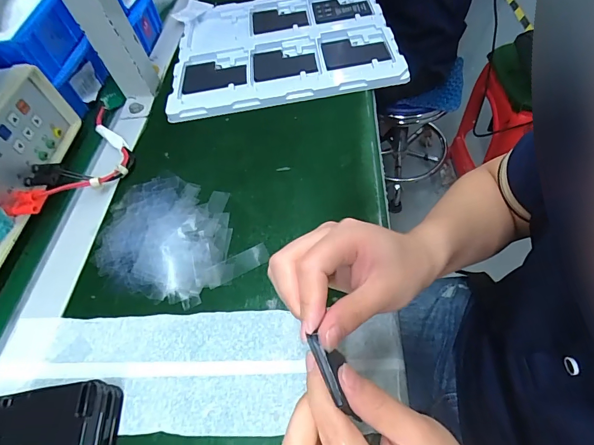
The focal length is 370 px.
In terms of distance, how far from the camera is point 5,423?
282 mm

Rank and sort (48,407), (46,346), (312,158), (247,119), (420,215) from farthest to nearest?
(420,215), (247,119), (312,158), (46,346), (48,407)

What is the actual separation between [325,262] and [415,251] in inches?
2.87

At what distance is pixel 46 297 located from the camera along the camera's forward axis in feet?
1.210

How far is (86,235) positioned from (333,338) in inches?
12.52

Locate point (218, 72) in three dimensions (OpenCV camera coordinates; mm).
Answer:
(-111, -216, 525)

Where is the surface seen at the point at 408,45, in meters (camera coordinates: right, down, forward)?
(0.258, -0.409, 0.804)

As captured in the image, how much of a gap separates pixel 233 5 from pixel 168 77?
0.184 metres

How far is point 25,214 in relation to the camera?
1.306ft

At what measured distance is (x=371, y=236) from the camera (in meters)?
0.222

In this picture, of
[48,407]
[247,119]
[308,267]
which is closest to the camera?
[308,267]

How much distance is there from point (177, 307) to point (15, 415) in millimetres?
123

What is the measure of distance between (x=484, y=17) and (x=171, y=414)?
1033 millimetres

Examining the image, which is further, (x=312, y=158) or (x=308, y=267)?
(x=312, y=158)

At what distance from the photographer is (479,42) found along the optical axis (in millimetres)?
923

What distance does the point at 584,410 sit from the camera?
0.724ft

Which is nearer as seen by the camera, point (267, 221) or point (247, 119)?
point (267, 221)

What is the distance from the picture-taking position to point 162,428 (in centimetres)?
28.8

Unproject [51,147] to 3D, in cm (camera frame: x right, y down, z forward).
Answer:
(-28.4, -8.9, 44.8)

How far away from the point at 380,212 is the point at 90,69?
444 millimetres

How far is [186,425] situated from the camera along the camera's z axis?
0.942 ft

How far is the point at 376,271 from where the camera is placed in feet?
0.717

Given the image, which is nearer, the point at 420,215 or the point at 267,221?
the point at 267,221
